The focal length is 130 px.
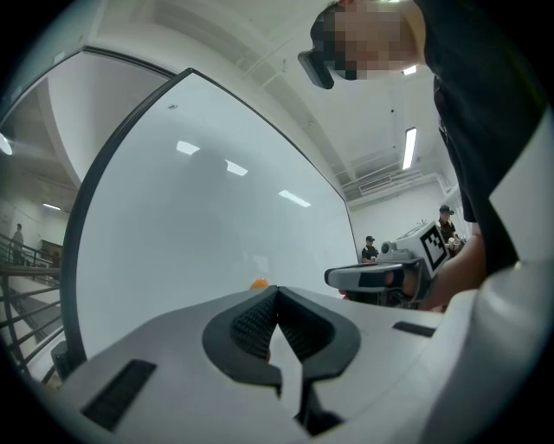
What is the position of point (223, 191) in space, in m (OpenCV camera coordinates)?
(-0.090, -0.053, 0.207)

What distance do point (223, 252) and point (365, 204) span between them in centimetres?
448.8

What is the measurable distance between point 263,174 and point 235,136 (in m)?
0.11

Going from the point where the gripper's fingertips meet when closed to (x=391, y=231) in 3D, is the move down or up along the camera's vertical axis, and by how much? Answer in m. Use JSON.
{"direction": "down", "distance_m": 0.205}

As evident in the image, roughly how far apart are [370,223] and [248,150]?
4.19m

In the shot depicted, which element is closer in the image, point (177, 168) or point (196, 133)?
point (177, 168)

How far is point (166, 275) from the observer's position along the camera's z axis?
118mm

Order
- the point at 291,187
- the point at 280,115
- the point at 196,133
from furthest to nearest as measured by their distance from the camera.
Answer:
the point at 280,115, the point at 291,187, the point at 196,133

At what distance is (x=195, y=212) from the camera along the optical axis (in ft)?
0.54

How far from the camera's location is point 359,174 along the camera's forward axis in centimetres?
318.8

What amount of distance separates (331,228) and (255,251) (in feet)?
1.48

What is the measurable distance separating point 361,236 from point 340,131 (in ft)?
9.42

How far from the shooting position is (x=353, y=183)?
3.38 m

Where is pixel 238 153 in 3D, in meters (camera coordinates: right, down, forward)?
(-0.082, -0.148, 0.252)

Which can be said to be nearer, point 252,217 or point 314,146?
point 252,217

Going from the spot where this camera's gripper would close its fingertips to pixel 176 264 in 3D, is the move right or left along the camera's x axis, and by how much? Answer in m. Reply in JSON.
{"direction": "left", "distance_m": 0.129}

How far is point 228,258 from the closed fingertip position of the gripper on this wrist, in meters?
0.11

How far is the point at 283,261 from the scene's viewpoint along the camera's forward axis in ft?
0.90

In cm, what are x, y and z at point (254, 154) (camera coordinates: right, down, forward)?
(-5.5, -16.2, 28.8)

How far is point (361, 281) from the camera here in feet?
0.47

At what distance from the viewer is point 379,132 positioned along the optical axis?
6.333ft

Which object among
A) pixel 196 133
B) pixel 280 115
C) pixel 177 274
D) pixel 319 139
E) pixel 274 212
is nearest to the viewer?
pixel 177 274

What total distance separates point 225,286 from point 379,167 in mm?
4252

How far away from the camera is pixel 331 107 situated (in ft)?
5.16

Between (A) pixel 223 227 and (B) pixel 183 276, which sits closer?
(B) pixel 183 276

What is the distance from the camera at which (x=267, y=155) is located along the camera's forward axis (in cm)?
32.9

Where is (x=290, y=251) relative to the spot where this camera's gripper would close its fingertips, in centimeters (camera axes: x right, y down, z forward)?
(2.3, 1.3, 19.0)
